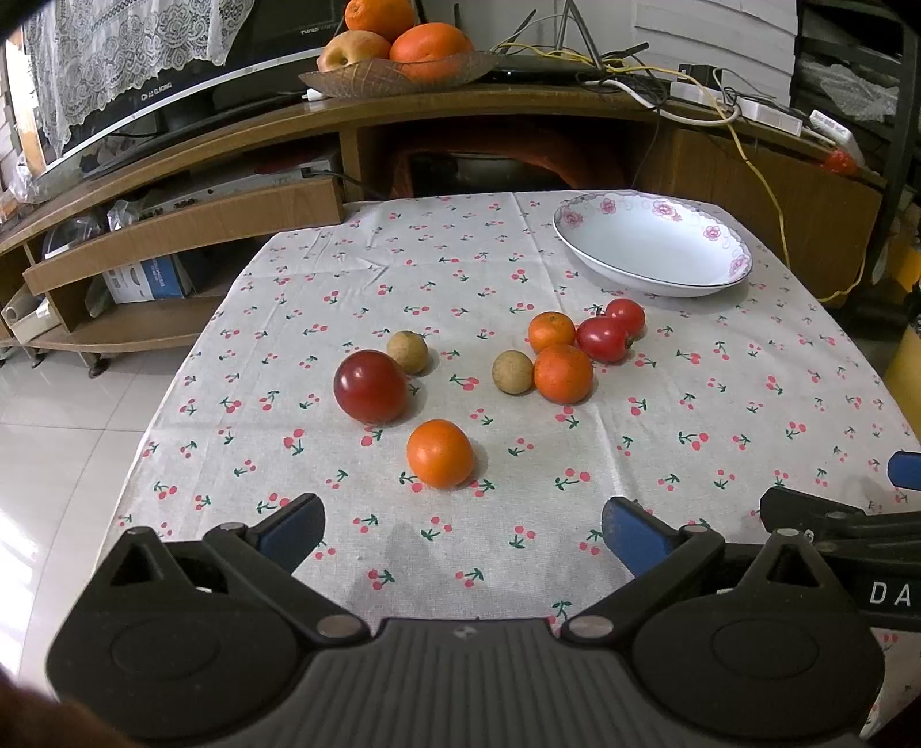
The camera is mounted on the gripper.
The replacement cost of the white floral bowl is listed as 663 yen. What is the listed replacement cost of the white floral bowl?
The listed replacement cost of the bowl is 663 yen.
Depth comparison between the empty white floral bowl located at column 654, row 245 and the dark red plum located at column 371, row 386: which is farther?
The empty white floral bowl.
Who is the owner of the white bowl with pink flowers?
The photo does not show who owns the bowl, so I cannot tell.
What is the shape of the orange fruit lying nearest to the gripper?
Round, roughly spherical
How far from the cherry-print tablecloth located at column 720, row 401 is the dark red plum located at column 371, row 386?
217 mm.
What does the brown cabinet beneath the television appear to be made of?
Wood or wood-like board
